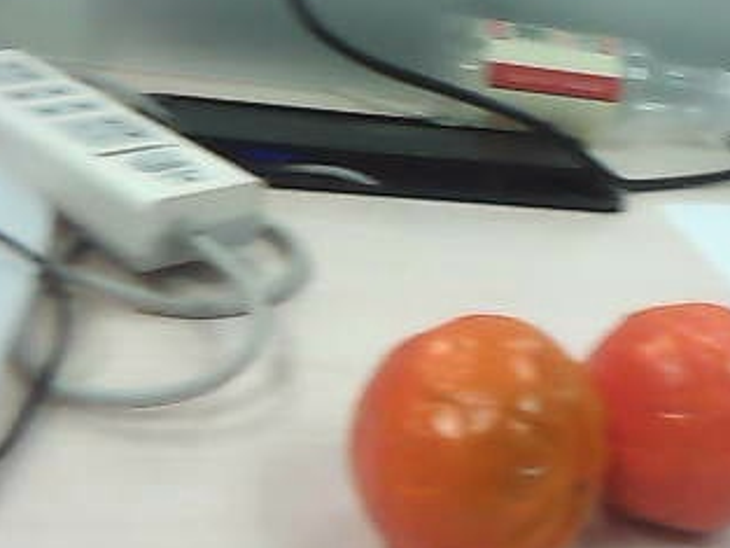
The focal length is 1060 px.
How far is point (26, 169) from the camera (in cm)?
45.0
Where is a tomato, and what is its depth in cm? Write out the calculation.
Pixel: (481, 455)
Opposite edges: (367, 505), (593, 392)
Size in the image = √((593 - 367)² + (505 - 392)²) = 253 px
Real size ≈ 7.1 cm
Distance = focal length · real size / size in the image = 1060 · 7.1 / 253 = 29.7 cm
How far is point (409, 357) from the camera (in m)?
0.30
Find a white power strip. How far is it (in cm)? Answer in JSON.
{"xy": [117, 171], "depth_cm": 42.4}
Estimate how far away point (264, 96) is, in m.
0.65
